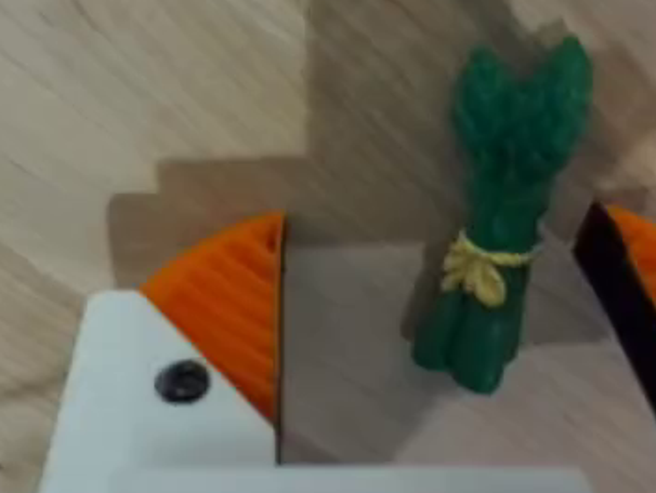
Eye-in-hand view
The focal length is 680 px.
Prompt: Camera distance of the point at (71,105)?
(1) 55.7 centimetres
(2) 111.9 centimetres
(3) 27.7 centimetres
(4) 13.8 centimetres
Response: 4

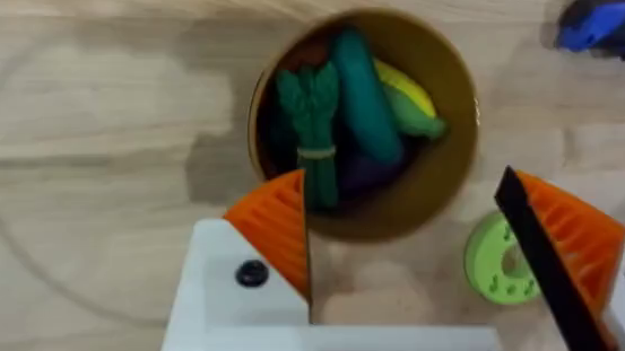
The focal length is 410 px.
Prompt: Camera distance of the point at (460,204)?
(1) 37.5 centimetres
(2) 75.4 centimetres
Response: 1

